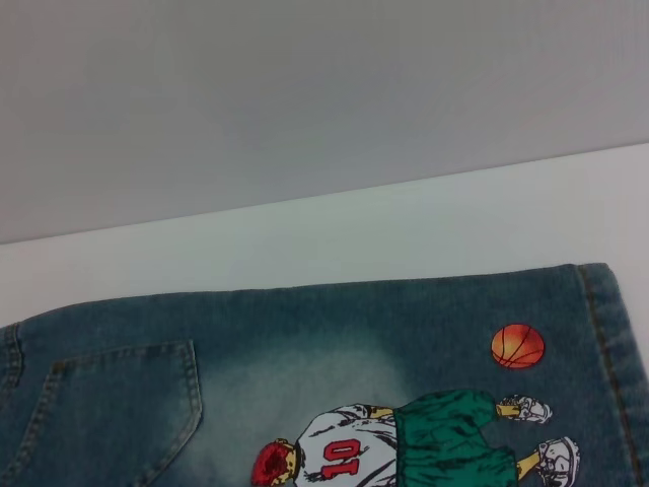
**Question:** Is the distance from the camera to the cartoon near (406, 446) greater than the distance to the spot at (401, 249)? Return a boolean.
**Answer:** false

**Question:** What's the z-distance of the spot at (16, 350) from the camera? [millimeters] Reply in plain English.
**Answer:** The spot at (16, 350) lies at roughly 447 millimeters from the camera.

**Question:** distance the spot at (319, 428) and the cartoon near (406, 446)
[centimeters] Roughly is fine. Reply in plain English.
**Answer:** Measured in 3D, the distance from the spot at (319, 428) to the cartoon near (406, 446) is 5 centimeters.

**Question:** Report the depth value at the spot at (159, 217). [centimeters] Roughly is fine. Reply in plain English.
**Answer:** The spot at (159, 217) sits 54 centimeters from the camera.

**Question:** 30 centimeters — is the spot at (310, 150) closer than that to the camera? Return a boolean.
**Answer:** false

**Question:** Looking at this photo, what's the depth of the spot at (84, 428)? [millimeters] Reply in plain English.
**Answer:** The camera is separated from the spot at (84, 428) by 376 millimeters.

